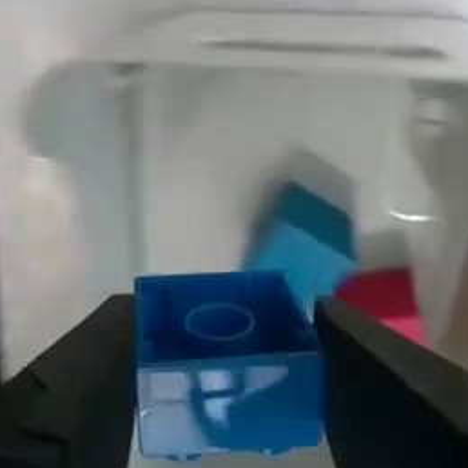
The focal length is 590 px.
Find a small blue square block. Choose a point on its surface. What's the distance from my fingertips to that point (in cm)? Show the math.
Where the fingertips would meet: pixel (228, 322), depth ≈ 10.9 cm
Small blue square block: pixel (227, 338), depth ≈ 10.3 cm
Ahead = object depth - fingertip depth = 10.3 - 10.9 = -0.6 cm
Right of the fingertips ≈ -0.1 cm
Down from the fingertips ≈ 0.2 cm
Straight-line distance = sqrt(ahead^2 + right^2 + down^2) = sqrt((-0.6)^2 + (-0.1)^2 + 0.2^2) = 0.6 cm
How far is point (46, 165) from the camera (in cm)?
24.7
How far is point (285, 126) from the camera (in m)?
0.21
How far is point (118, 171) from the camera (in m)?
0.22
